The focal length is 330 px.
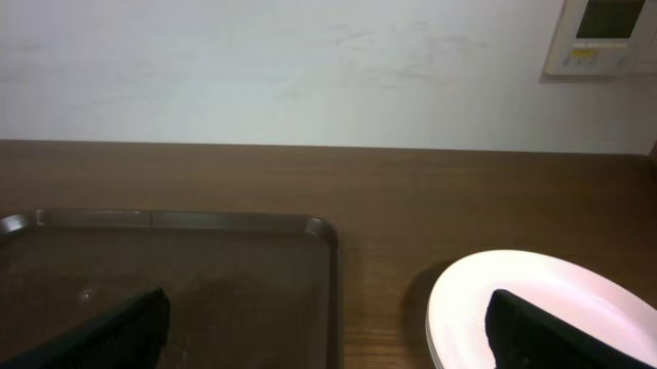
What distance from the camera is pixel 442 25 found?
20.91 inches

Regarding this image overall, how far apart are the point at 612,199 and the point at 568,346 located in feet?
1.80

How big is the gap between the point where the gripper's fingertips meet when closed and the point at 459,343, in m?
0.22

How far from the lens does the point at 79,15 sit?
0.54 m

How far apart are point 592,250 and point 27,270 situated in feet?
2.01

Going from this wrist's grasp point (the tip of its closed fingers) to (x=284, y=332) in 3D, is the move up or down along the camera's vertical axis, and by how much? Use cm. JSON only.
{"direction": "down", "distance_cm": 9.1}

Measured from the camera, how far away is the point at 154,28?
54.3 cm

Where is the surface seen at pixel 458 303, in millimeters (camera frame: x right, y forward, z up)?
(118, 293, -107)

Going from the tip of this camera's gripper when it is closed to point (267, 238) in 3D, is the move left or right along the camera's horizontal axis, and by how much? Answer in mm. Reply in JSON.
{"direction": "left", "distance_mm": 67}

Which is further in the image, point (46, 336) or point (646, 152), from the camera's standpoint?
point (646, 152)

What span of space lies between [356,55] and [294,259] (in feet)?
1.20

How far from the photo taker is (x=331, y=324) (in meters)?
0.28

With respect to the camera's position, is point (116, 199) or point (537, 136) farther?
point (537, 136)

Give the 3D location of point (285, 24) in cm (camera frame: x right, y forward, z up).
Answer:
(-6.4, 53.6, 25.7)

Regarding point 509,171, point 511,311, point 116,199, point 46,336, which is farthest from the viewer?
point 509,171

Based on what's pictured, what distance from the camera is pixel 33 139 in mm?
650

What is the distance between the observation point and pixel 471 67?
0.56 meters

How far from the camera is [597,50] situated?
53.8cm

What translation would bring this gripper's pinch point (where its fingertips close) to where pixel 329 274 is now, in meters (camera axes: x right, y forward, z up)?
(0.004, 0.244, -0.058)

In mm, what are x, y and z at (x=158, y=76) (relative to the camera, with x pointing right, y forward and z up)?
(-293, 581, 188)

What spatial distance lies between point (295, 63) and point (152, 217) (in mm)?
334

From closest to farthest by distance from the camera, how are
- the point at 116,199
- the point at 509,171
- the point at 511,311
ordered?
1. the point at 511,311
2. the point at 116,199
3. the point at 509,171

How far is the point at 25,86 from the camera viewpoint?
596 millimetres

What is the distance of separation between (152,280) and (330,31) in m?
0.44

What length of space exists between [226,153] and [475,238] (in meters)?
0.43

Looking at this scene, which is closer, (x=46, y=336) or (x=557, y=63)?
(x=46, y=336)

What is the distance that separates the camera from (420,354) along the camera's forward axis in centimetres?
26.2
